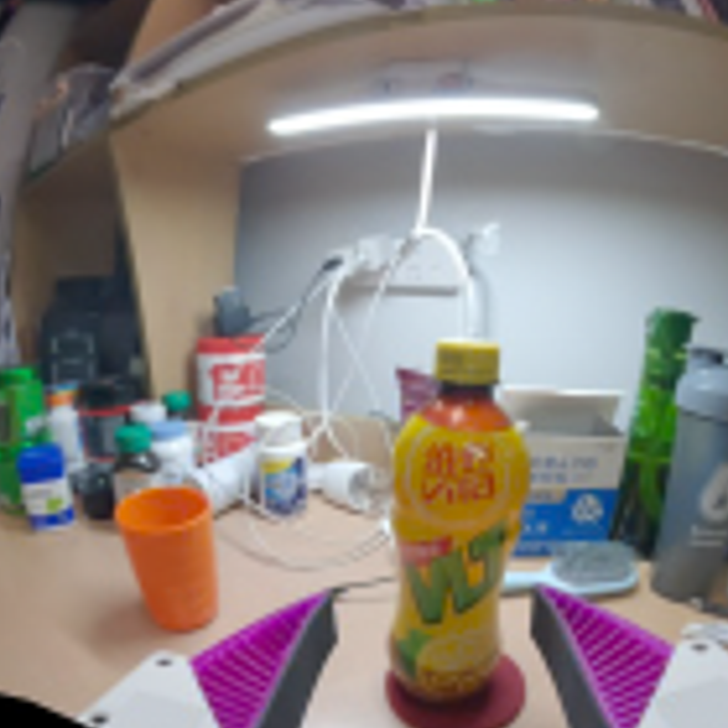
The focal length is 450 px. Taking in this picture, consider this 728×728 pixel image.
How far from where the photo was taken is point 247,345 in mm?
601

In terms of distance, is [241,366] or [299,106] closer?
[299,106]

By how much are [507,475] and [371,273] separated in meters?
0.579

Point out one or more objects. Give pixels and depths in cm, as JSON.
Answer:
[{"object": "lamp bar", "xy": [434, 111], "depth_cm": 36.3}, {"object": "grey jug", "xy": [725, 486], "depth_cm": 26.2}, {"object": "green bottle", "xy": [657, 413], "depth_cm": 36.3}, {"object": "blue box", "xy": [569, 475], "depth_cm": 37.3}, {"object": "dark red coaster", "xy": [460, 699], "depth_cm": 20.4}, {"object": "orange cup", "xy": [174, 553], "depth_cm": 26.3}]

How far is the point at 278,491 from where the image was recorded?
1.526 feet

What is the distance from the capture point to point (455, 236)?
661 millimetres

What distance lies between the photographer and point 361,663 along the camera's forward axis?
0.259 m

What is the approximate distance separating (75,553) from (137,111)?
0.463 m

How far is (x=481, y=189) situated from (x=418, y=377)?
329mm

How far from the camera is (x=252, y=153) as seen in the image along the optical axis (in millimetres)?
604

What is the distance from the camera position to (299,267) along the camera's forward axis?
788mm

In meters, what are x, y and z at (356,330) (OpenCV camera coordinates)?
(-0.014, -0.055, 0.733)

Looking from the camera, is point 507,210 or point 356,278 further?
point 356,278

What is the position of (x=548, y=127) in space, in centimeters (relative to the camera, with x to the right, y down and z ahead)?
(19.3, -27.4, 43.0)

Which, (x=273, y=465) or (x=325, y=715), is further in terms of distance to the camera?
(x=273, y=465)

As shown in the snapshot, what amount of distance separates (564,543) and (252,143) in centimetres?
60.9

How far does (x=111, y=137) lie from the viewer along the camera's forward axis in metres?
0.434

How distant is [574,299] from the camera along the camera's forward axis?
59.1 cm
